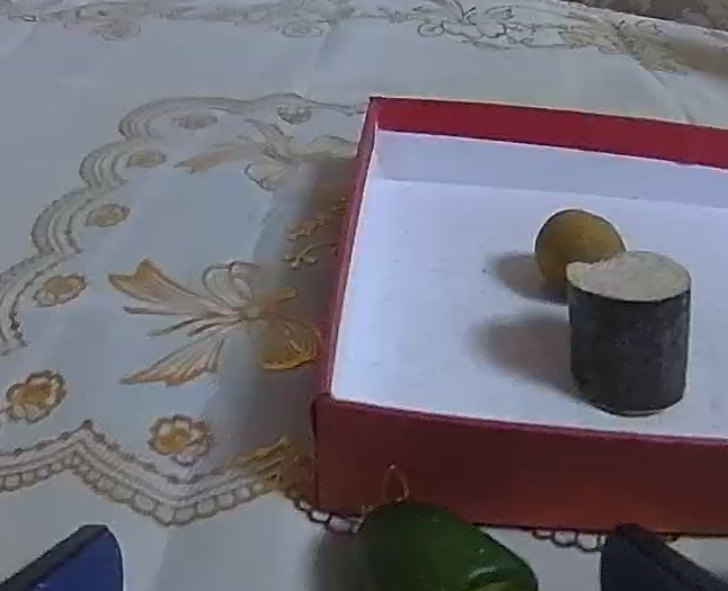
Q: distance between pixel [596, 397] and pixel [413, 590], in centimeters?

9.8

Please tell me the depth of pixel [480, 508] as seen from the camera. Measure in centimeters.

18.1

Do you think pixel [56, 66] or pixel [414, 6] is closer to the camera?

pixel [56, 66]

